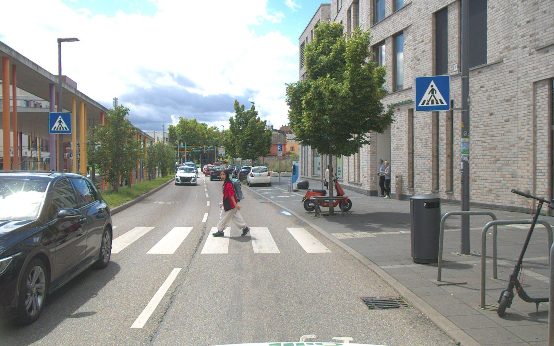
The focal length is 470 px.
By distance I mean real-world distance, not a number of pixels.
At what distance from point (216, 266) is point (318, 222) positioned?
21.4 feet

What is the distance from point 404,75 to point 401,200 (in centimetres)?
520

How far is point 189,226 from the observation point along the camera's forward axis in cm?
1268

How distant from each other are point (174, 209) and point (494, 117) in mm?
11585

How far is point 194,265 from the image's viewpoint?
750 cm

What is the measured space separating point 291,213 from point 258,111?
87.1ft

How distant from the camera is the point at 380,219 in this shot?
536 inches

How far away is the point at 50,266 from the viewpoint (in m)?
4.87

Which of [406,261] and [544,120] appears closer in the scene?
[406,261]

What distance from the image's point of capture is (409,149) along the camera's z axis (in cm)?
1994

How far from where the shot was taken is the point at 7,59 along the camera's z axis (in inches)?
797

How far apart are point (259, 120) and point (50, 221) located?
36681mm

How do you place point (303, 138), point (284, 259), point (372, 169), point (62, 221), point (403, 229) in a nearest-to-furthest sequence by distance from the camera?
point (62, 221) → point (284, 259) → point (403, 229) → point (303, 138) → point (372, 169)

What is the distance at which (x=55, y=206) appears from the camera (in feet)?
20.2

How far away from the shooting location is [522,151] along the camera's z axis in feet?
45.5

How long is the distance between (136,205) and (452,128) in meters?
12.7

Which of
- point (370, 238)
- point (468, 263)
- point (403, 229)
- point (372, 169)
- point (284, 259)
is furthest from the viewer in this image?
point (372, 169)

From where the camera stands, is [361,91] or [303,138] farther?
[303,138]

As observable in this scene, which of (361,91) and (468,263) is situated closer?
(468,263)

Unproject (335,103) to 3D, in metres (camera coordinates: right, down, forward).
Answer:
(1.70, -2.00, 14.71)

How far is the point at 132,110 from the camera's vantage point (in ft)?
71.7

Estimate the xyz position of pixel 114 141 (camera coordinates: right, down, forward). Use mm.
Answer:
(-7782, -1287, 21783)

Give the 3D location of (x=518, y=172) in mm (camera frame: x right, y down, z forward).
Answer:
(7149, 70, 14066)
